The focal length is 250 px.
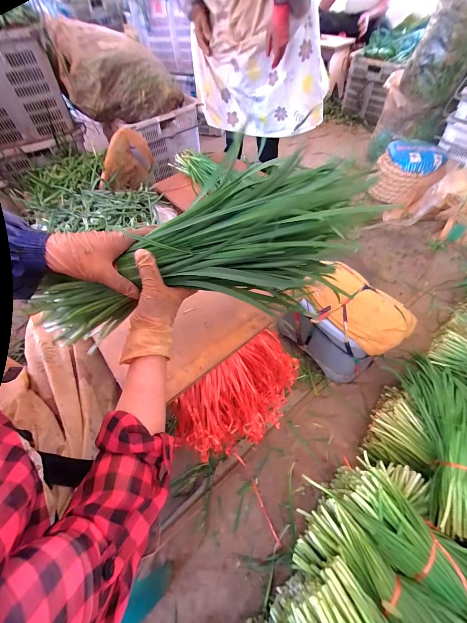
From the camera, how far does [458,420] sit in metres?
0.549

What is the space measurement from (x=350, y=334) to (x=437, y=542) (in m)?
0.431

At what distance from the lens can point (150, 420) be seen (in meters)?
0.281

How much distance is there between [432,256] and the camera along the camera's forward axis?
1.099m

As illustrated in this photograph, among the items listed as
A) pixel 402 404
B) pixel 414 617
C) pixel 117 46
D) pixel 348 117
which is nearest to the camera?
pixel 414 617

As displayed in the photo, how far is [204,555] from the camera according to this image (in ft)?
1.954

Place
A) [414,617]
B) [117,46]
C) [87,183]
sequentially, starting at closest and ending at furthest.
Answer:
[414,617]
[87,183]
[117,46]

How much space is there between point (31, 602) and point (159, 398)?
163 mm

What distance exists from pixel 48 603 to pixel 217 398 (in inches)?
13.25

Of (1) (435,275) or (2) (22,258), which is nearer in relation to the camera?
(2) (22,258)

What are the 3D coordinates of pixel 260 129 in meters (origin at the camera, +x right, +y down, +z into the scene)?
(0.128, -0.862, 1.171)

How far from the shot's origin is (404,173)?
1152mm

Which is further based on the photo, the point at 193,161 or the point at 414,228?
the point at 414,228

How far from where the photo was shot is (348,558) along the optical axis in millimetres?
401

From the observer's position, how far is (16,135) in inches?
39.46

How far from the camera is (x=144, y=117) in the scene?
1.123 meters

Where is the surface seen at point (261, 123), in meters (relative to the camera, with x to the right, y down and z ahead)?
(0.132, -0.880, 1.160)

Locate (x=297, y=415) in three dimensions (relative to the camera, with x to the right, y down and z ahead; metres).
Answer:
(0.198, 0.319, 0.759)

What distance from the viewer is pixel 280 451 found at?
71.8 centimetres

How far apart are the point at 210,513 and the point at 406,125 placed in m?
1.879

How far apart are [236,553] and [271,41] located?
5.058ft

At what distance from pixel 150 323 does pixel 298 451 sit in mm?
636

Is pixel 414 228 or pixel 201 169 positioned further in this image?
pixel 414 228
